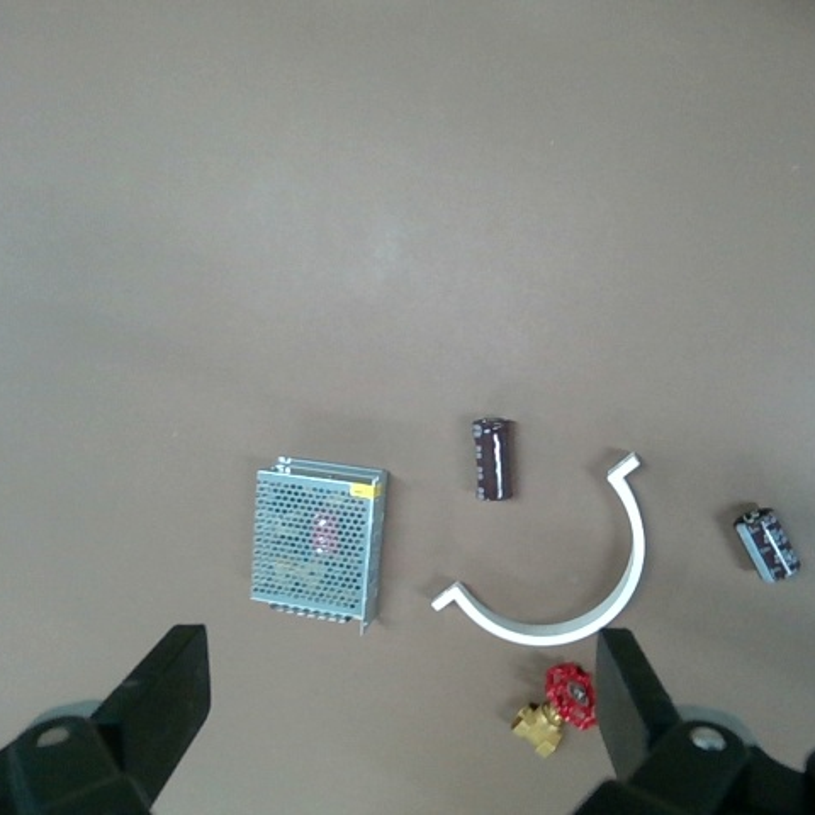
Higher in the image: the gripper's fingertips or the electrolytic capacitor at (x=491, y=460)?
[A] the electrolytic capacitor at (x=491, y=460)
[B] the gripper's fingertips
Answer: [A] the electrolytic capacitor at (x=491, y=460)
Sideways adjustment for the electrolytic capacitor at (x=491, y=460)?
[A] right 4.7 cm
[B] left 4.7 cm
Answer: [A] right 4.7 cm
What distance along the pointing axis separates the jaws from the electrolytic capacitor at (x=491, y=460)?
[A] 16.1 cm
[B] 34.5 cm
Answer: [B] 34.5 cm
